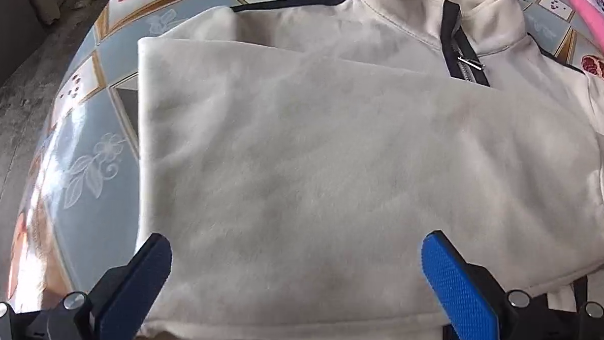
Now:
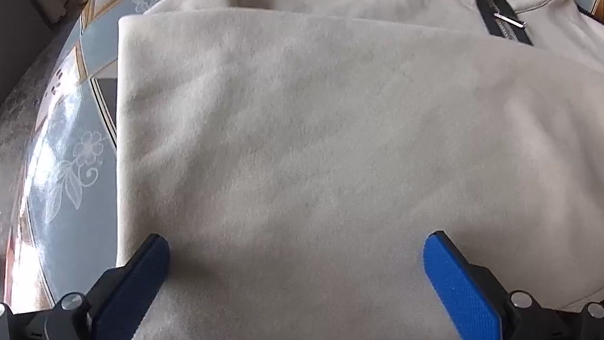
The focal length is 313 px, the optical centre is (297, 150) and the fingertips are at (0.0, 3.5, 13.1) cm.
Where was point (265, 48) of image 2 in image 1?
[265, 78]
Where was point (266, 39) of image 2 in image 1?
[266, 71]
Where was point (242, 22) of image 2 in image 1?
[246, 55]
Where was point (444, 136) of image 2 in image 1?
[404, 155]
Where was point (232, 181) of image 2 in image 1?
[236, 180]
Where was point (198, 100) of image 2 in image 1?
[210, 115]
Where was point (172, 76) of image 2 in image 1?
[188, 94]
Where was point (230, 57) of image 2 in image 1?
[237, 83]
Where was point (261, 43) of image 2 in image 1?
[262, 74]
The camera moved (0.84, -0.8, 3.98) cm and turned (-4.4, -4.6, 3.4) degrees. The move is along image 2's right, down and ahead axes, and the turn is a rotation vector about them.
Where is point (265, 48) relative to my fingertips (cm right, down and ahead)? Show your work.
Same point in image 1: (265, 78)
Lens distortion: small
Corrected for the turn = (265, 78) rotated by (4.4, 4.6, -3.4) degrees = (285, 54)
Parallax in x = 285 − 265 = 20 px
Pixels from centre = 285 − 297 = -12 px
Depth = (focal length × move right − pixels from centre × move ahead) ÷ parallax = (313 × 0.84 − (-12) × 3.98) ÷ 20 = (262.92 − (-47.76)) ÷ 20 = 310.68 ÷ 20 = 15.5 cm
Right of the camera ≈ -1.6 cm
Down from the camera ≈ -5.3 cm
From the fingertips = (right, down, depth) − fingertips = (-1.6, -5.3, 15.5) − (0.0, 3.5, 13.1) = (-1.6, -8.8, 2.4) cm
Between the fingers? no
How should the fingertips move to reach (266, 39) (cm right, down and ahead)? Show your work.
Same point in image 1: (266, 71)
Lens distortion: small
Corrected for the turn = (266, 71) rotated by (4.4, 4.6, -3.4) degrees = (285, 47)
Parallax in x = 285 − 266 = 19 px
Pixels from centre = 285 − 297 = -12 px
Depth = (focal length × move right − pixels from centre × move ahead) ÷ parallax = (313 × 0.84 − (-12) × 3.98) ÷ 19 = (262.92 − (-47.76)) ÷ 19 = 310.68 ÷ 19 = 16.4 cm
Right of the camera ≈ -1.7 cm
Down from the camera ≈ -6.1 cm
From the fingertips = (right, down, depth) − fingertips = (-1.7, -6.1, 16.4) − (0.0, 3.5, 13.1) = (-1.7, -9.6, 3.3) cm
Between the fingers? no
